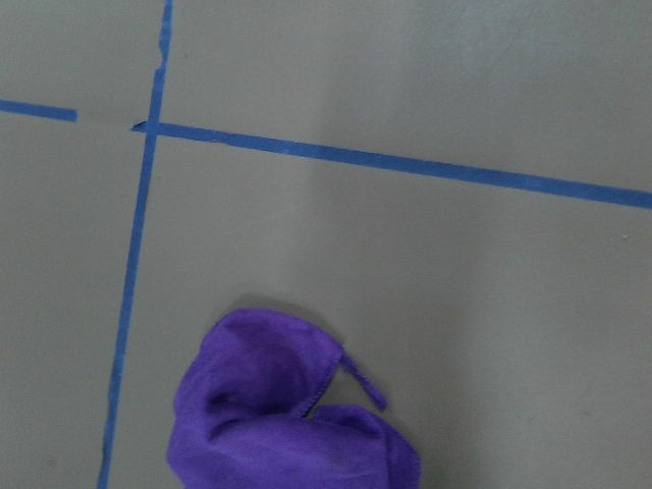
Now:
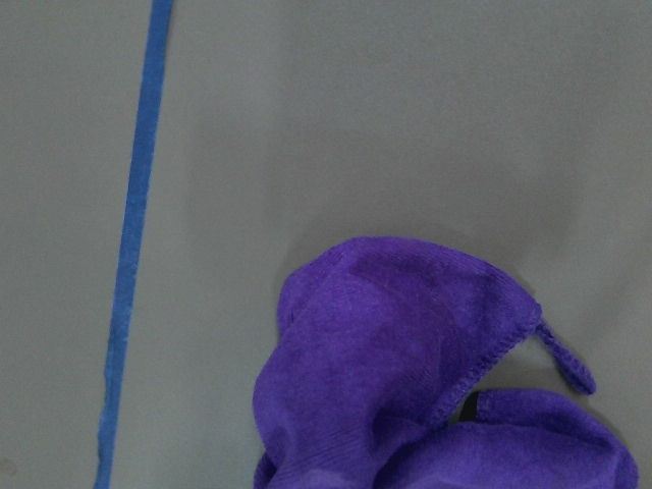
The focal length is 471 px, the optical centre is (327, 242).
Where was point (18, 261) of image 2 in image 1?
[66, 327]
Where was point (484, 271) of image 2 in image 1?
[306, 327]
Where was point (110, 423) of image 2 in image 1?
[109, 431]
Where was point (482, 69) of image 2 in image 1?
[302, 215]
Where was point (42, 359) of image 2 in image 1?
[74, 388]
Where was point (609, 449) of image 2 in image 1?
[377, 437]
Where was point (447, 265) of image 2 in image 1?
[285, 324]
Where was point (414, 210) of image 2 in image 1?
[274, 293]
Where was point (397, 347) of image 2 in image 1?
[239, 366]
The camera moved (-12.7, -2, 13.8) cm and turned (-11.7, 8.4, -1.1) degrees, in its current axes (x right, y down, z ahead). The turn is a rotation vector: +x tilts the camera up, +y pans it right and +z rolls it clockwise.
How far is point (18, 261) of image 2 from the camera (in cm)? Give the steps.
In image 1: (66, 327)
Lens distortion: small
Corrected for the turn = (66, 327) rotated by (11.7, -8.4, 1.1) degrees = (-29, 227)
Parallax in x = -29 - 18 = -47 px
Pixels from centre = -29 - 327 = -356 px
Depth = (focal length * move right - pixels from centre * move ahead) / parallax = (471 * (-12.7) - (-356) * 13.8) / (-47) = (-5981.7 - (-4912.8)) / (-47) = -1068.9 / (-47) = 22.7 cm
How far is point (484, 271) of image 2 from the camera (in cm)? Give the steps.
In image 1: (306, 327)
Lens distortion: small
Corrected for the turn = (306, 327) rotated by (11.7, -8.4, 1.1) degrees = (236, 229)
Parallax in x = 236 - 484 = -248 px
Pixels from centre = 236 - 327 = -91 px
Depth = (focal length * move right - pixels from centre * move ahead) / parallax = (471 * (-12.7) - (-91) * 13.8) / (-248) = (-5981.7 - (-1255.8)) / (-248) = -4725.9 / (-248) = 19.1 cm
